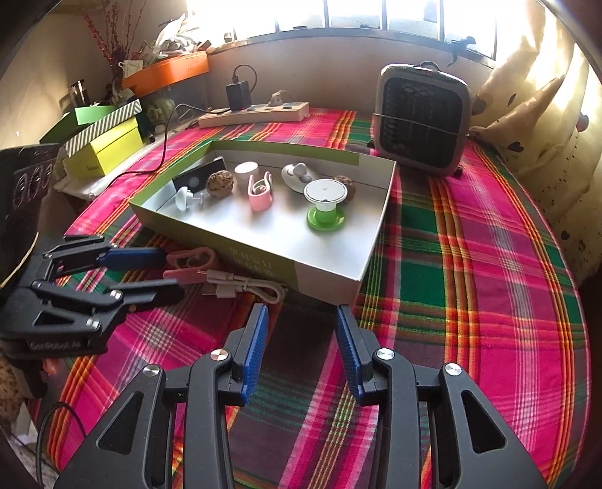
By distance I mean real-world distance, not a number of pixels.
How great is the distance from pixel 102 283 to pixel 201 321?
0.453 ft

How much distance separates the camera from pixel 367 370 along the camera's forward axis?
0.071 m

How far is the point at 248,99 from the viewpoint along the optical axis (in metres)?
0.433

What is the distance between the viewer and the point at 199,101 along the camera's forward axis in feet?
1.826

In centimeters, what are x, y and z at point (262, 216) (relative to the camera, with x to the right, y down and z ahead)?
(-3.3, -3.3, 20.9)

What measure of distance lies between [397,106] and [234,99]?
36.6cm

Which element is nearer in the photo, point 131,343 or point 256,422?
point 256,422

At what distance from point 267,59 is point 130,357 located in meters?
0.681

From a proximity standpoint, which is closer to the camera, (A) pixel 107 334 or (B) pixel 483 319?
(A) pixel 107 334

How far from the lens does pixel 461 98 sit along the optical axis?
0.519 feet

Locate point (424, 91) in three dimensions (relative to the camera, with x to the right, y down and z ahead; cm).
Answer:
(13.6, -17.4, 17.8)

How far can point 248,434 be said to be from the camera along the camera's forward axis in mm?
96

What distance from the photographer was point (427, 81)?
0.553 feet

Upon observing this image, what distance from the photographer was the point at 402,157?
0.805 ft

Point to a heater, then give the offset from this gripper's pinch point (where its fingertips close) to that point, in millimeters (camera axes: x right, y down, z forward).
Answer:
[423, 116], offset (138, -188, 70)

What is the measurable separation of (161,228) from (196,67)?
1.897 feet

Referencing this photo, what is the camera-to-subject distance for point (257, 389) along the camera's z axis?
0.115 metres

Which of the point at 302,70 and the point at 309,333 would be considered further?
the point at 302,70

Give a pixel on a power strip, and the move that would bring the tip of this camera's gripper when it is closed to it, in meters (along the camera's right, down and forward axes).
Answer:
(256, 112), offset (-0.089, -0.324, 0.280)

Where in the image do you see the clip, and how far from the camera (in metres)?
(192, 261), 0.168 metres

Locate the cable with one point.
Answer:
[245, 287]
